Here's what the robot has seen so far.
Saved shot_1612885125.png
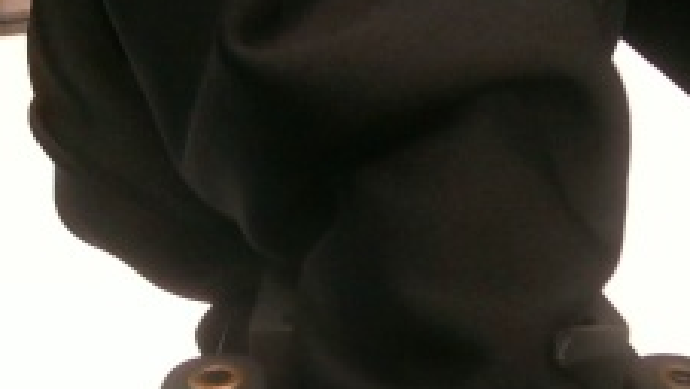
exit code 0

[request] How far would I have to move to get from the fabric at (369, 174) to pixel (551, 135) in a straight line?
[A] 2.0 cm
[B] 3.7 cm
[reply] A
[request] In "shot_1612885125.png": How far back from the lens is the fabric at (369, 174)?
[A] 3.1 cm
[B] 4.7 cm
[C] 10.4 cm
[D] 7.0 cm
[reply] D
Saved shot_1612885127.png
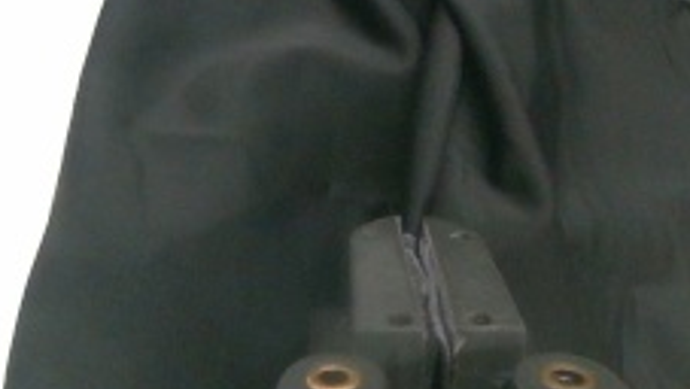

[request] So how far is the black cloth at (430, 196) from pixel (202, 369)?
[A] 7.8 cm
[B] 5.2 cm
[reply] A
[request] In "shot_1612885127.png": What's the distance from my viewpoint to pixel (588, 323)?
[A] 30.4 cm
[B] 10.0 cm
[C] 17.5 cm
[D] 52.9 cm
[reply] C
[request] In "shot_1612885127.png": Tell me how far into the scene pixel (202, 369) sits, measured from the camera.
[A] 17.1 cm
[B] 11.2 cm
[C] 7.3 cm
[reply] B
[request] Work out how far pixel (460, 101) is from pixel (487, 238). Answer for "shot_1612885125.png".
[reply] 1.4 cm
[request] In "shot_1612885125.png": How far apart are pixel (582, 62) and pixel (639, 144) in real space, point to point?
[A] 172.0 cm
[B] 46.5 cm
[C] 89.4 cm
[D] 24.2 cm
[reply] B
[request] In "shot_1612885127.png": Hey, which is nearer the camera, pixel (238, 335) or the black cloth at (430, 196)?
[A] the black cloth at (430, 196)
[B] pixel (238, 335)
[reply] B
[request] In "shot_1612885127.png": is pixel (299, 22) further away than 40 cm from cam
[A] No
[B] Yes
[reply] A
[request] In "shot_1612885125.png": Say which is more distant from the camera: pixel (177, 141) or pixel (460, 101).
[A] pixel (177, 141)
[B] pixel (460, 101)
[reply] A
